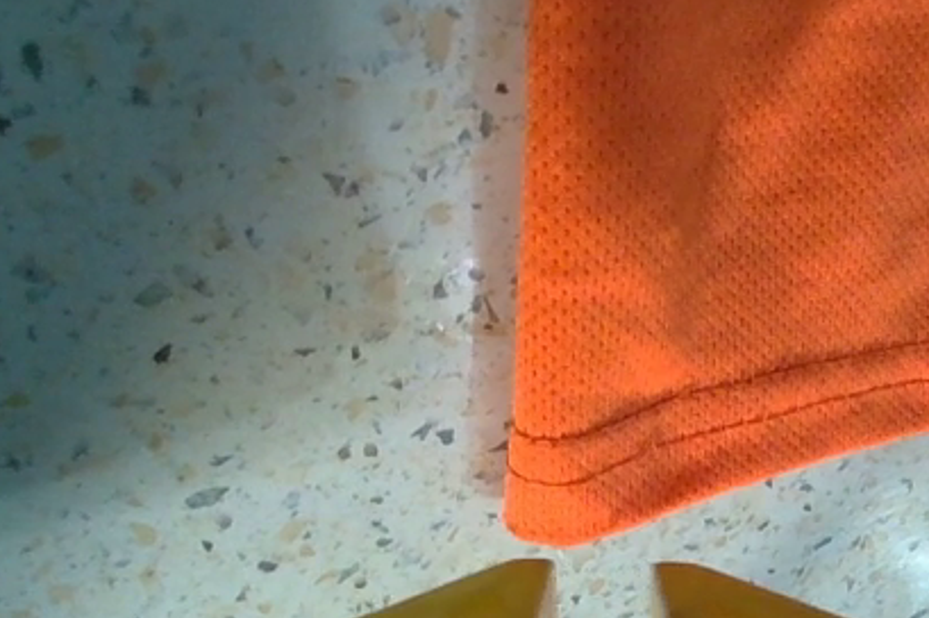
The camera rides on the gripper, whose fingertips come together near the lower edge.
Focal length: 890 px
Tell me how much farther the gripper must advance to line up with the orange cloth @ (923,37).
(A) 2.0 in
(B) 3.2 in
(A) 2.0 in
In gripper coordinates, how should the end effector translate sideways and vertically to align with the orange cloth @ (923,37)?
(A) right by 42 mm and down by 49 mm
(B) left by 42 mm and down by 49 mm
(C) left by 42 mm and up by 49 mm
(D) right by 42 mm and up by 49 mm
(D) right by 42 mm and up by 49 mm
